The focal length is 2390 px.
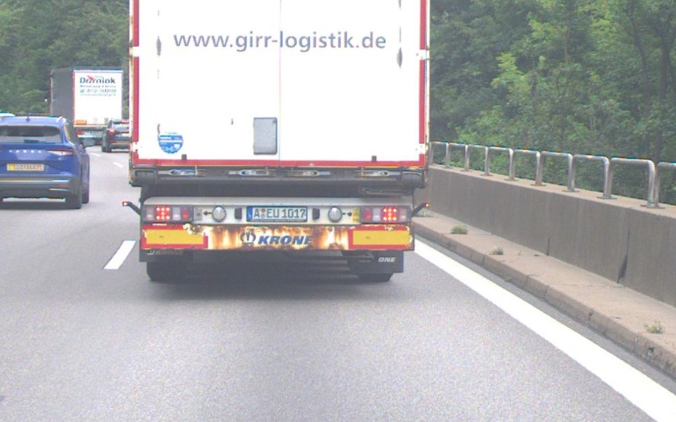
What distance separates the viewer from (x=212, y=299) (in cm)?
2127

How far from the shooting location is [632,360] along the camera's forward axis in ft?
51.8

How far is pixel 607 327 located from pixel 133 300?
463cm

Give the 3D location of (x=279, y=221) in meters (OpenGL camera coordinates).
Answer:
(-0.49, -0.09, -20.10)

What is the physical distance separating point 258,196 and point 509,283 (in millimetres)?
2621

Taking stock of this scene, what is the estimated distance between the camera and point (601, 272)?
23230mm

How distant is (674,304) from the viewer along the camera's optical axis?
19249mm

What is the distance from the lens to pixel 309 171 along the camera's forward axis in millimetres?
19603

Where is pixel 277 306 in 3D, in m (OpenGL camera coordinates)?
(-0.51, -0.81, -20.44)

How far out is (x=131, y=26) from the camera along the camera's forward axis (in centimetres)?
1944

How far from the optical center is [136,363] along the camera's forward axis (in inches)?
612

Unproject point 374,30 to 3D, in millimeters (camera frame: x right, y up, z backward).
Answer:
(300, 1470, -19613)

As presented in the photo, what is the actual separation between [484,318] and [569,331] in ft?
4.33

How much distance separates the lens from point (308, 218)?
20.0 meters

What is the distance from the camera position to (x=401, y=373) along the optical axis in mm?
14956
